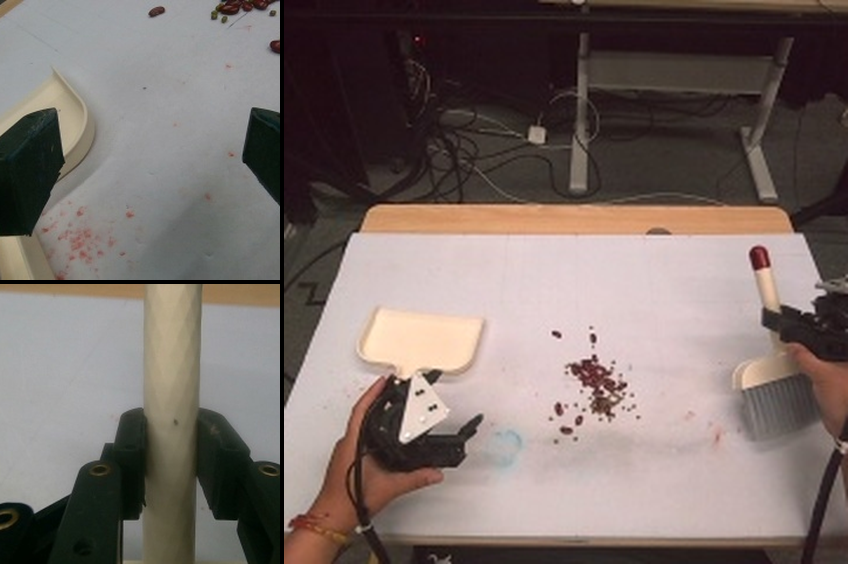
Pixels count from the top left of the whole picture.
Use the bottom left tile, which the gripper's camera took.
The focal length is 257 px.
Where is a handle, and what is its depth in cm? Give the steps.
Pixel: (171, 370)
Opposite edges: (148, 421), (197, 423)
Apparent size = sqrt((197 - 148)^2 + (423 - 421)^2) = 49 px
Physical size ≈ 1.8 cm
Distance = focal length * physical size / apparent size = 257 * 1.8 / 49 = 9.4 cm
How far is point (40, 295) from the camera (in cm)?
37.8
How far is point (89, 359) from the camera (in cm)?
27.4
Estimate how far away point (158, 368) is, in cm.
8.7
